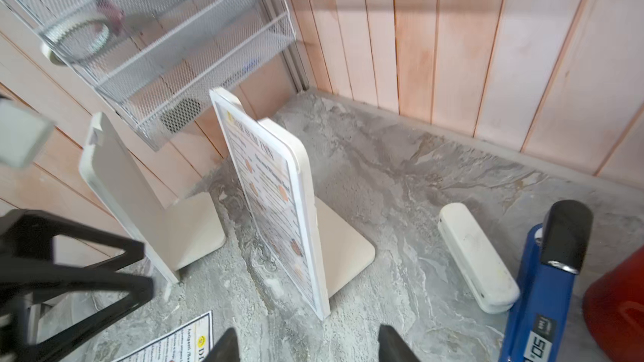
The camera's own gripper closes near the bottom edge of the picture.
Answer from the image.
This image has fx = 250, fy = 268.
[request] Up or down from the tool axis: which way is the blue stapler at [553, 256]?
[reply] down
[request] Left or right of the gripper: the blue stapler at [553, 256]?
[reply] right
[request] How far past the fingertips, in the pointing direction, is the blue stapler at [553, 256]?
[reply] 11.2 centimetres
